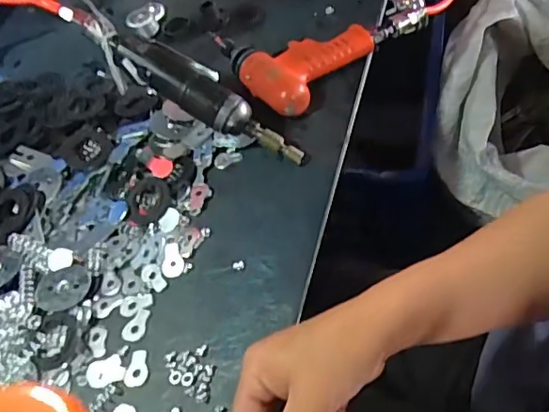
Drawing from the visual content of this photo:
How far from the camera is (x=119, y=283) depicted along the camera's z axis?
51.2 cm

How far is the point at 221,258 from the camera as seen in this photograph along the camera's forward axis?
49.8 centimetres

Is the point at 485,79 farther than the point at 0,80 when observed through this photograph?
No

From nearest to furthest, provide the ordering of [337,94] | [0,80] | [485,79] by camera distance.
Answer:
[337,94] → [485,79] → [0,80]

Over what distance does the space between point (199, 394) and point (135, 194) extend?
0.699 ft

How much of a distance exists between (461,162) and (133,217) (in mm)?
455

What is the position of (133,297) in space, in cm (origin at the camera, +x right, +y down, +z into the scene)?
(-12.3, 8.1, 49.9)

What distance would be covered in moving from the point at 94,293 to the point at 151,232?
0.073 meters

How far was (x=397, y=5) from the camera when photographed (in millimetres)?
651

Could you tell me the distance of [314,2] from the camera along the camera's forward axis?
665 millimetres

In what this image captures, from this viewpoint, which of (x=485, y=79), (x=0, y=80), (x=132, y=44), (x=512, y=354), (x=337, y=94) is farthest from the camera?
(x=0, y=80)

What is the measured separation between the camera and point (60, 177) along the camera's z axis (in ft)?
1.918

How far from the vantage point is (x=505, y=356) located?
0.457 metres

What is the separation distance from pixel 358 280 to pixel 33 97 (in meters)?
0.435

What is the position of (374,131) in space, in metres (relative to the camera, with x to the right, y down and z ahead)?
(0.216, -0.161, 1.121)

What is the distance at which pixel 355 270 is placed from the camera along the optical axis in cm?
59.2

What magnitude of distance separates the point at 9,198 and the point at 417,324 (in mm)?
426

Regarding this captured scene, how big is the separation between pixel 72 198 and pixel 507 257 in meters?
0.428

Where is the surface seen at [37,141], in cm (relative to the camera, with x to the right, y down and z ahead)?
(-25.3, -7.0, 61.6)

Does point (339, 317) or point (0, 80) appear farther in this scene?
point (0, 80)

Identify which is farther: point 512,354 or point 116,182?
point 116,182

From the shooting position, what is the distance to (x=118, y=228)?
541 mm

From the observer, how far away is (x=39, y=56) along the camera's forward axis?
2.461ft
